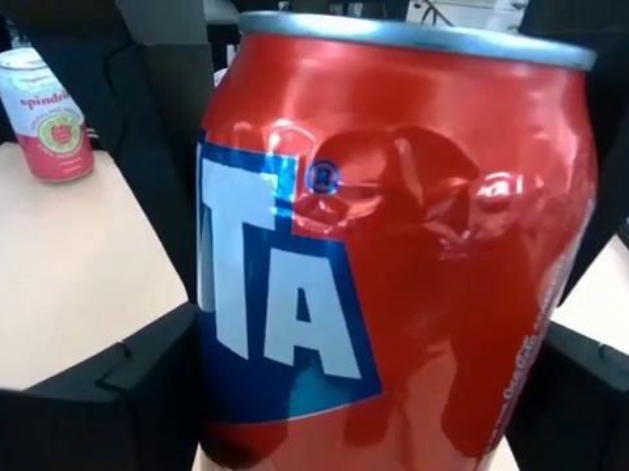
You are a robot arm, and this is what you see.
which is nearer, pixel [135, 109] or pixel [5, 157]

Closer: pixel [135, 109]

farther from camera: pixel [146, 330] than the dented red soda can near [393, 224]?

yep

What distance is pixel [590, 272] from the camera at? Round it.

Depth: 42 centimetres.

